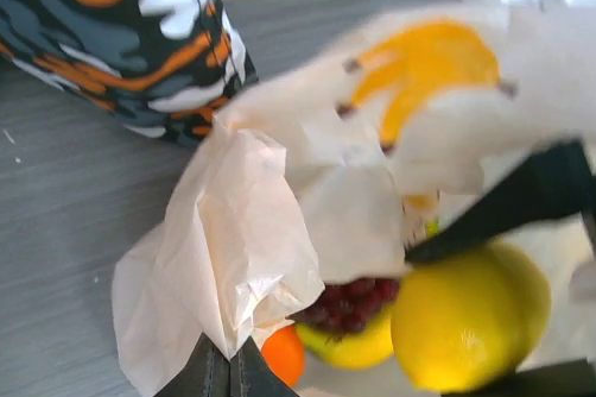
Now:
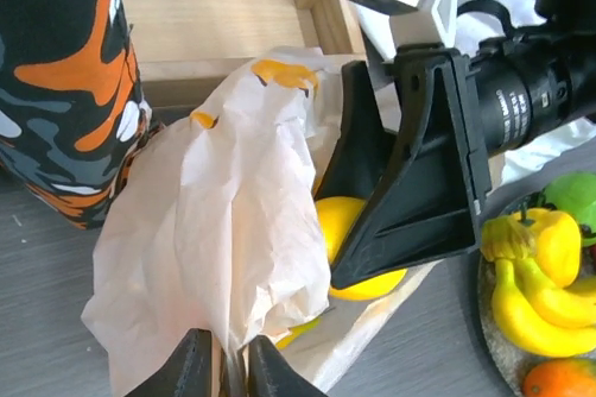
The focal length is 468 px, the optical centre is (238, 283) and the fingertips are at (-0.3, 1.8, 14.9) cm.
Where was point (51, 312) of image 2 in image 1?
[53, 239]
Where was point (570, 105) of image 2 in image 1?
out of view
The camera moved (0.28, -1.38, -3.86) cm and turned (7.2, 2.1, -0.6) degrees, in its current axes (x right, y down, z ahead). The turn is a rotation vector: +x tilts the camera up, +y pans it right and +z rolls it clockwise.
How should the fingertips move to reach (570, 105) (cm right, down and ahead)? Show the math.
Same point in image 1: out of view, so can't triangulate
Depth by eye ~ 25.1 cm
Right of the camera ~ 18.1 cm
Down from the camera ~ -9.7 cm
Offset = (right, down, depth) - fingertips = (18.1, -9.7, 25.1) - (-0.3, 1.8, 14.9) = (18.4, -11.5, 10.2) cm
Between the fingers? no
